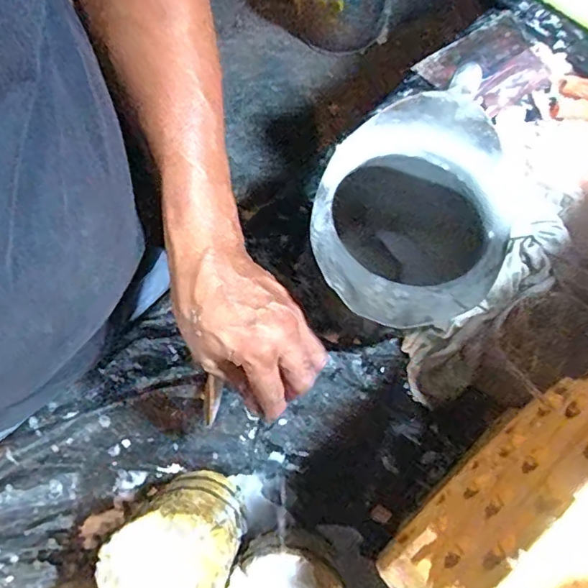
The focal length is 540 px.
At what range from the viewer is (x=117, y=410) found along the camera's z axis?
55.4cm

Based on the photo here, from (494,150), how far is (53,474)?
19.87 inches

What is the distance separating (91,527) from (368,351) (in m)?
0.327

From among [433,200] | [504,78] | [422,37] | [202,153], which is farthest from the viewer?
[422,37]

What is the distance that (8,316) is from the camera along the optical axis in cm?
27.1

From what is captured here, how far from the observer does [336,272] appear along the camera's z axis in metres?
0.381

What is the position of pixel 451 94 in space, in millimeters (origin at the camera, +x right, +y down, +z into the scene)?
(120, -152, 411)

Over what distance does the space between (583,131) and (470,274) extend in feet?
1.122

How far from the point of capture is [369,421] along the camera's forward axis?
0.557 meters

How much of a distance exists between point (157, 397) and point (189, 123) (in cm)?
30.1

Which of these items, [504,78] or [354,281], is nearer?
[354,281]

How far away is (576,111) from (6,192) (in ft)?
2.025

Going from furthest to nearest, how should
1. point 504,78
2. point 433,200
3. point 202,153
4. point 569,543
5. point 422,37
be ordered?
point 422,37 > point 504,78 > point 433,200 > point 202,153 > point 569,543

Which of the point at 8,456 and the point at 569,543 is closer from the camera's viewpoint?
the point at 569,543

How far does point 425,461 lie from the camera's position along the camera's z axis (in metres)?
0.544

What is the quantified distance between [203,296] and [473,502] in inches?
8.71

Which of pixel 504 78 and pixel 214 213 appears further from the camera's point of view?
pixel 504 78

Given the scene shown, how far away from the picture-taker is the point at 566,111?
2.055 ft

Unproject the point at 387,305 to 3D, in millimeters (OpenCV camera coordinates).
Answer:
(65, 8, 374)

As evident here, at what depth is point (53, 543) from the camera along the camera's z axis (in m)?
0.523

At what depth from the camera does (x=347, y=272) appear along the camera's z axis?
15.49 inches

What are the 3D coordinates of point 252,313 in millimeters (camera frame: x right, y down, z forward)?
(-28, 14, 368)

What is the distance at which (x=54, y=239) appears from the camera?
27.4 centimetres
